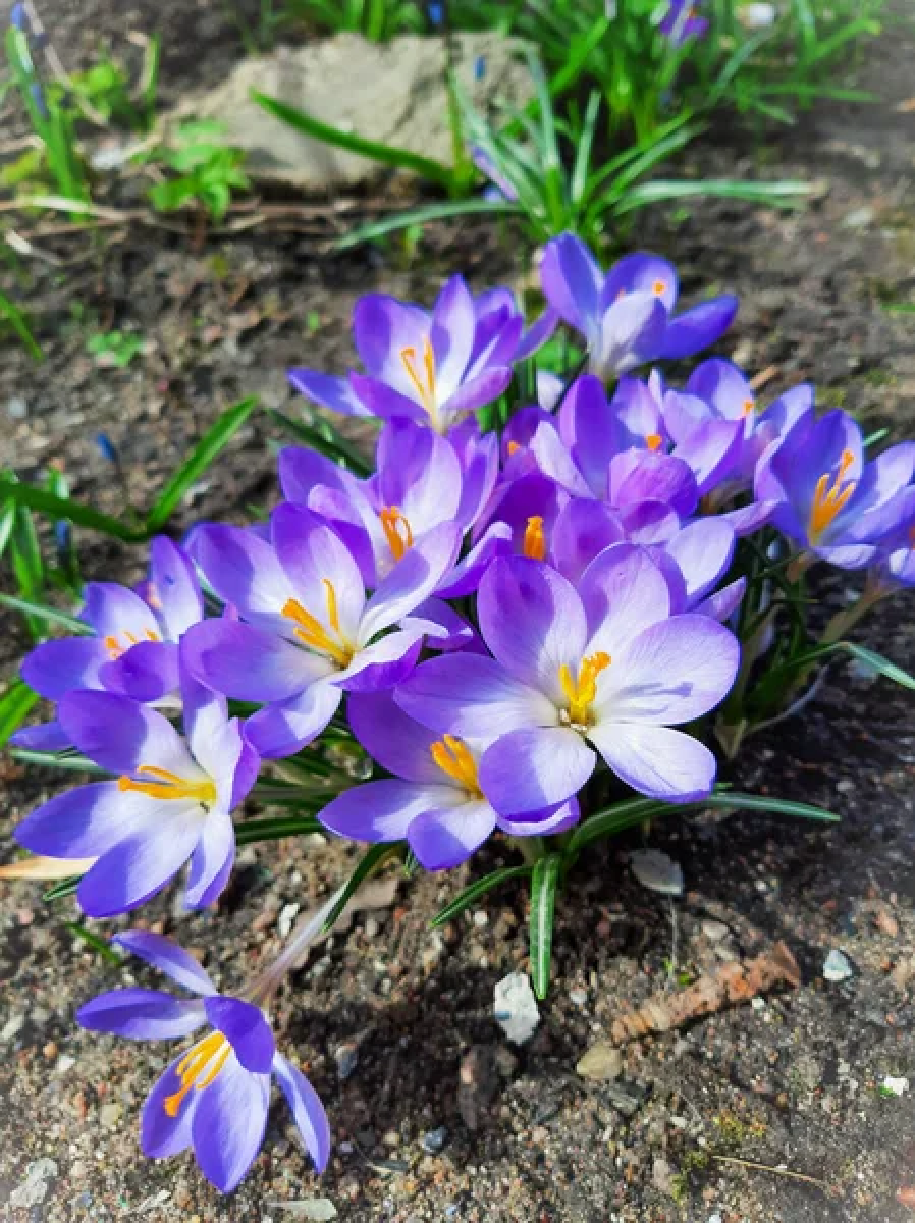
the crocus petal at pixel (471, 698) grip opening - 1.8 cm
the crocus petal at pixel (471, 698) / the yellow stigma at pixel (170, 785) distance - 7.0 cm
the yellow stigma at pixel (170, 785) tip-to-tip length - 2.1 cm
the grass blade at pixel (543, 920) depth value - 35.6 cm
